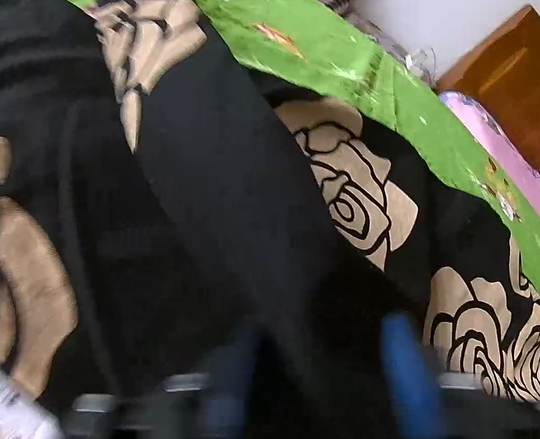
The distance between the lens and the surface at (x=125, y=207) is 13 centimeters.
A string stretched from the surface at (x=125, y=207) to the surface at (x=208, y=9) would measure 23 centimeters.
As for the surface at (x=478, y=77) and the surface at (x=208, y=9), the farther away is the surface at (x=478, y=77).
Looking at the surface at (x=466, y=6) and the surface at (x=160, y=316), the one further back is the surface at (x=466, y=6).
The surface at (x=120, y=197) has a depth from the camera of 13 centimeters.
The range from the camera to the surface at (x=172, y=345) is 11 centimeters.
